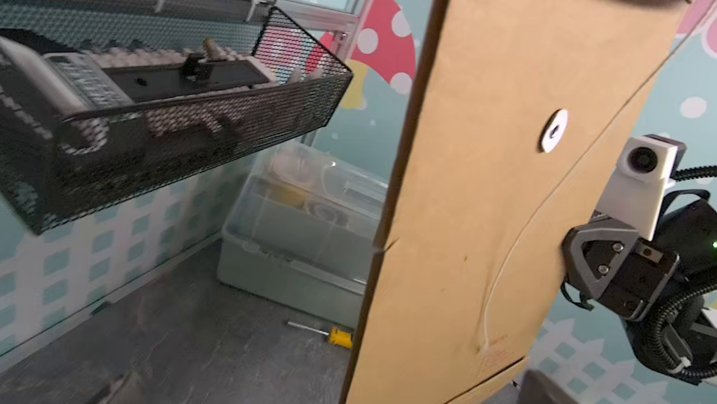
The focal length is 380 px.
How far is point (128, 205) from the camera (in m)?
0.529
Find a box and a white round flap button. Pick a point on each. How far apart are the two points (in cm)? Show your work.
Box: at (298, 231), depth ≈ 60.7 cm
White round flap button: at (557, 126), depth ≈ 21.0 cm
Difference across the image ≈ 20.2 cm
Depth difference = 60.7 - 21.0 = 39.7 cm
Distance = sqrt(difference across the image^2 + depth difference^2) = sqrt(20.2^2 + 39.7^2) = 44.5 cm
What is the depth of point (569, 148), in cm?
23.1
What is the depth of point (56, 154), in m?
0.198
